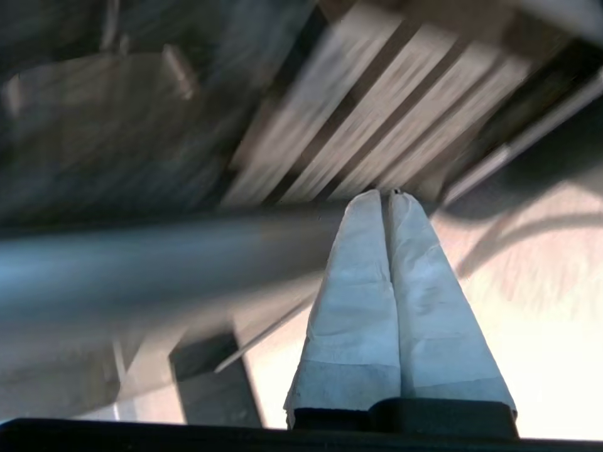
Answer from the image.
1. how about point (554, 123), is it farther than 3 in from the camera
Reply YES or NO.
YES
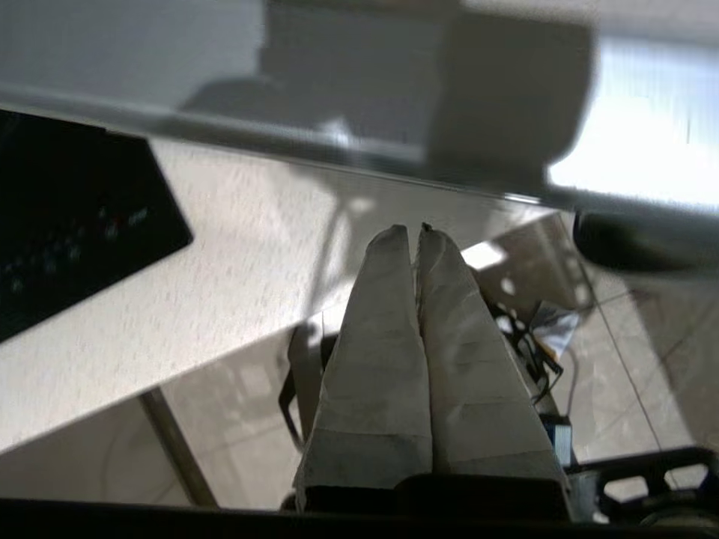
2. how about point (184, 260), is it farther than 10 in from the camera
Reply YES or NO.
YES
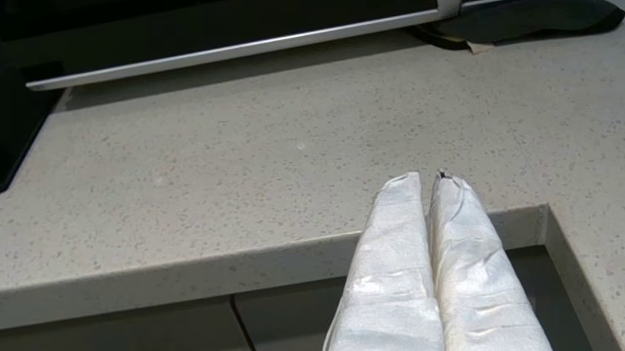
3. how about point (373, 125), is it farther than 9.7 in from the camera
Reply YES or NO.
YES
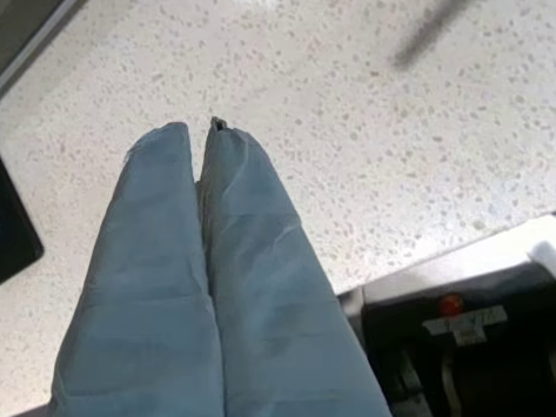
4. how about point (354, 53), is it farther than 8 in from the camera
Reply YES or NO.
YES
